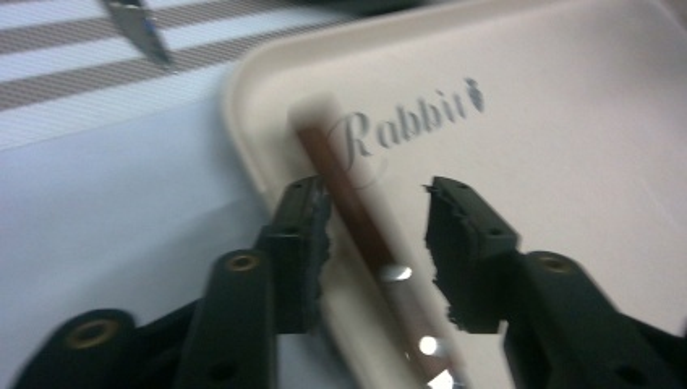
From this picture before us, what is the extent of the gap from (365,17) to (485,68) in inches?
2.80

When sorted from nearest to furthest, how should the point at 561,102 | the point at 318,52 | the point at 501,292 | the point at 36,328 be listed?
the point at 501,292 → the point at 36,328 → the point at 318,52 → the point at 561,102

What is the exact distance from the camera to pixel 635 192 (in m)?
0.20

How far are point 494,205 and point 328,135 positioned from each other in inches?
3.27

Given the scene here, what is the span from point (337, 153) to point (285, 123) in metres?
0.02

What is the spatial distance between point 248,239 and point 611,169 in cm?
19.9

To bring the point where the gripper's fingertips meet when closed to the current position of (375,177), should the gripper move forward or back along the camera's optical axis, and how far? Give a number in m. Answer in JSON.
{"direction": "forward", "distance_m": 0.033}

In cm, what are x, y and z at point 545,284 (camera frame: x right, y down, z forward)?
(3.7, 1.6, 6.3)

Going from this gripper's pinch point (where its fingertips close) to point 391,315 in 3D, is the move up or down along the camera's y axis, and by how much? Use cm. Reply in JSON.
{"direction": "down", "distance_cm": 3.6}

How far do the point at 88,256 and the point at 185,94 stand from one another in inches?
2.67

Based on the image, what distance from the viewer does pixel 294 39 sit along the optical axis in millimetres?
145

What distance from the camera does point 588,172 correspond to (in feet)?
0.62

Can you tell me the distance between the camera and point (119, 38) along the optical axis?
0.452ft

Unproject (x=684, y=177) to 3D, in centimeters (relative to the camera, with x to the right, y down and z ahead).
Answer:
(21.0, -1.0, 21.3)

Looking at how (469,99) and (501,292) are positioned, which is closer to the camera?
(501,292)

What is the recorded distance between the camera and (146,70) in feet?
0.45

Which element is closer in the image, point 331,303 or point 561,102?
point 331,303

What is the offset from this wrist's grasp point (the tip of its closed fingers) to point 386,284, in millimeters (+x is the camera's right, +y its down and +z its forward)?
(5, 26, 14)

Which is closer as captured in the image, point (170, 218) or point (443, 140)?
point (170, 218)

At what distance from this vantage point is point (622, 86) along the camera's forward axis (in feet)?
0.75

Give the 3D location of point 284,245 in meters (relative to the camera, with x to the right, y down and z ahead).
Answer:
(-0.012, 0.011, 0.076)

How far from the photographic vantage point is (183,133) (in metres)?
0.13

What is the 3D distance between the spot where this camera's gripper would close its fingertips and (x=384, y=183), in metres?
0.04

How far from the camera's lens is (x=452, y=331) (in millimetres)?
132

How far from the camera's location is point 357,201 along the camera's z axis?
134mm

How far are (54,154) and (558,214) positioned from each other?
0.21 meters

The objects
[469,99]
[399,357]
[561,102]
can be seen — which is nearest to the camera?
[399,357]
